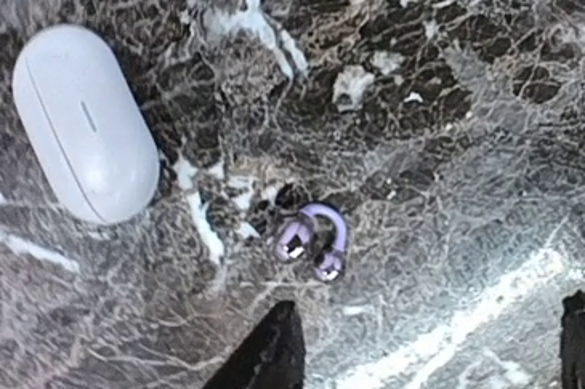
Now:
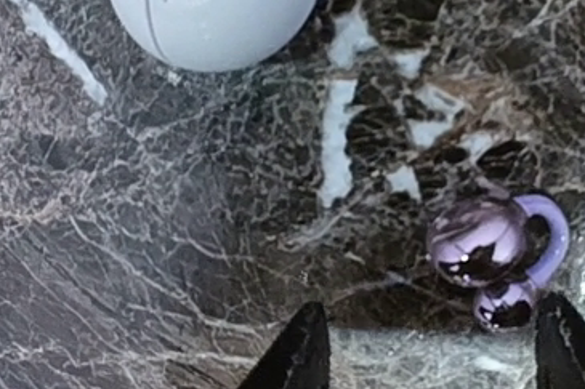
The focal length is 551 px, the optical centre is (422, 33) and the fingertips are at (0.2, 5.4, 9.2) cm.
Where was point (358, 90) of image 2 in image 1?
[201, 196]
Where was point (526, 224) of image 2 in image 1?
[315, 222]
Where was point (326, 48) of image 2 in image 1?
[176, 183]
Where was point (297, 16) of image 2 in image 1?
[155, 172]
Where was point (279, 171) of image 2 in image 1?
[185, 257]
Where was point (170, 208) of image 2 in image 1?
[142, 309]
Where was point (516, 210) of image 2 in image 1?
[303, 215]
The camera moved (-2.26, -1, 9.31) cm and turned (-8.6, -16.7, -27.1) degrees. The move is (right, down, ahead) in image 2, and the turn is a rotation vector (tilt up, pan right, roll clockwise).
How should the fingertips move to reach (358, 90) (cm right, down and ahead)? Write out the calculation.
Same point in image 1: (201, 196)
Lens distortion: too large to triangulate
Depth by eye ≈ 10.2 cm
Right of the camera = (x - centre x) · depth / focal length = (358 - 422) · 10.2 / 551 = -1.2 cm
Down from the camera = (y - centre y) · depth / focal length = (90 - 33) · 10.2 / 551 = 1.1 cm
From the fingertips = (right, down, depth) - fingertips = (-1.2, 1.1, 10.2) - (0.2, 5.4, 9.2) = (-1.4, -4.3, 1.0) cm
Would closing now pinch that exact spot? no
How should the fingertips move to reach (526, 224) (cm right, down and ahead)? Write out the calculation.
Same point in image 1: (315, 222)
Lens distortion: significant, but it mostly cancels in the depth
Without the rotation = (315, 222) rotated by (8.6, 16.7, 27.1) degrees = (421, 103)
Parallax in y = 103 - 224 = -121 px
Pixels from centre = 103 - 33 = 70 px
Depth = (focal length · move down - pixels from centre · move ahead) / parallax = (551 · (-1) - 70 · 9.31) / (-121) = (-551 - 651.7) / (-121) = -1202.7 / (-121) = 9.9 cm
Right of the camera ≈ 2.0 cm
Down from the camera ≈ 3.6 cm
From the fingertips = (right, down, depth) - fingertips = (2.0, 3.6, 9.9) - (0.2, 5.4, 9.2) = (1.8, -1.8, 0.7) cm
Would closing now pinch that exact spot? maybe
